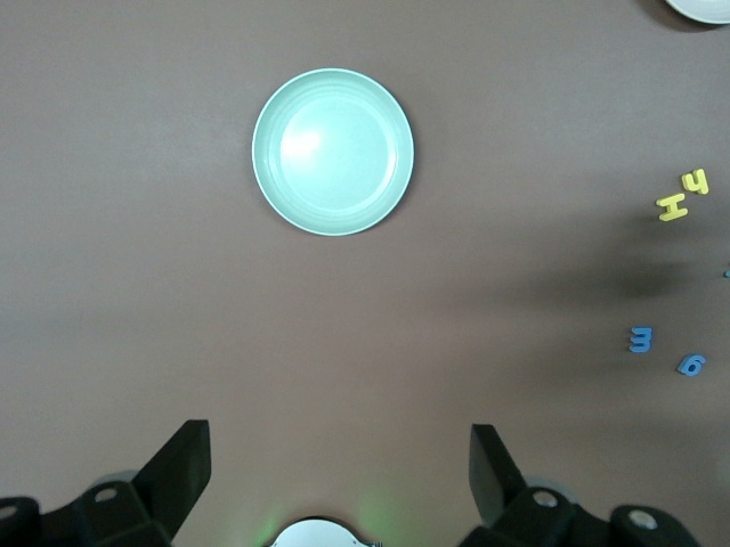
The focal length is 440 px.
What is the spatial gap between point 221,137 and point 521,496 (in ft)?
1.843

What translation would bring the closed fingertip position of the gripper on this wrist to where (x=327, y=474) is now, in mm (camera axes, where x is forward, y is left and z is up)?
(520, 53, -243)

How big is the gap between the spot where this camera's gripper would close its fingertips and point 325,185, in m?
0.449

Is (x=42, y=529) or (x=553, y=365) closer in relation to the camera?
(x=42, y=529)

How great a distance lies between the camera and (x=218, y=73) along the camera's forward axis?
1.795 ft

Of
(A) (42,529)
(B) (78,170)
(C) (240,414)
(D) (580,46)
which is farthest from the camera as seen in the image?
(C) (240,414)

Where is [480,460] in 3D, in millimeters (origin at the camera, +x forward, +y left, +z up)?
(136, -35, -56)

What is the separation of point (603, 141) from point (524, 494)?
0.570 m

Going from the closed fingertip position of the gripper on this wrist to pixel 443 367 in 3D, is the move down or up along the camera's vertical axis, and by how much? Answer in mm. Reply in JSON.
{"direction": "down", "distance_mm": 66}

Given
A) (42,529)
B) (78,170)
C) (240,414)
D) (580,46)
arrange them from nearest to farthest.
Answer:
(42,529) → (580,46) → (78,170) → (240,414)

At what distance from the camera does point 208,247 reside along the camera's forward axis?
0.600m

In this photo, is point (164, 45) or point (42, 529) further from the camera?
point (164, 45)

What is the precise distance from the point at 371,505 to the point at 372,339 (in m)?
0.283

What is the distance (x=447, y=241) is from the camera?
59.3 centimetres

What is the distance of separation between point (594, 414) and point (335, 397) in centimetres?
38.6

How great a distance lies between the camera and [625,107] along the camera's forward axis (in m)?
0.550

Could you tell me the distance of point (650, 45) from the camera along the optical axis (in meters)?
0.533

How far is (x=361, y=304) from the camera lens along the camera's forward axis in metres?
0.616

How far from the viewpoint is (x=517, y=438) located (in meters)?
0.665

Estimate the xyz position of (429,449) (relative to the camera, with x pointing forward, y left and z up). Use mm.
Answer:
(671, -93, -261)

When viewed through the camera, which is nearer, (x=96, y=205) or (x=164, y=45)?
(x=164, y=45)

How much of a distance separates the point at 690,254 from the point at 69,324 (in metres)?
0.873

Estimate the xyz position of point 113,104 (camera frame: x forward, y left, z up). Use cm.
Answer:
(55.7, 32.5, 22.2)

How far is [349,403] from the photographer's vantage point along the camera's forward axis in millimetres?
654

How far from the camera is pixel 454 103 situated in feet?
1.809

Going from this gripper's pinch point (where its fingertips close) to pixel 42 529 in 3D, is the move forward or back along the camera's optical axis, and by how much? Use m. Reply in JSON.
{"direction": "back", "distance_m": 0.065}

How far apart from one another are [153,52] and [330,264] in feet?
1.126
